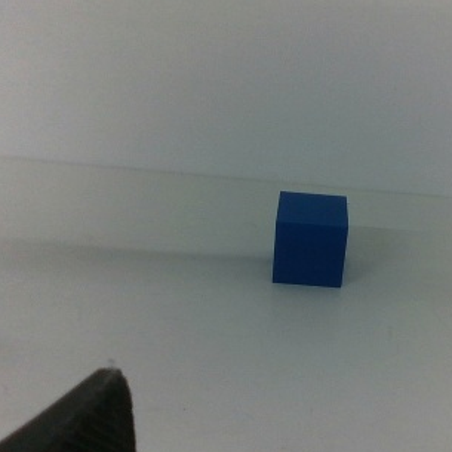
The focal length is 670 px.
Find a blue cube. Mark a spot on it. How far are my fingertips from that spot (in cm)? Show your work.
Where the fingertips would meet: at (333, 425), depth ≈ 11.9 cm
Blue cube: at (313, 214), depth ≈ 47.6 cm
Ahead = object depth − fingertip depth = 47.6 − 11.9 = 35.7 cm
Right of the fingertips ≈ 0.8 cm
Down from the fingertips ≈ -5.4 cm
Distance = √(ahead² + right² + down²) = √(35.7² + 0.8² + (-5.4)²) = 36.1 cm
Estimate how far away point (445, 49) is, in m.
0.584
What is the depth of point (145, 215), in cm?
56.8
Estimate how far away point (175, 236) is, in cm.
54.1
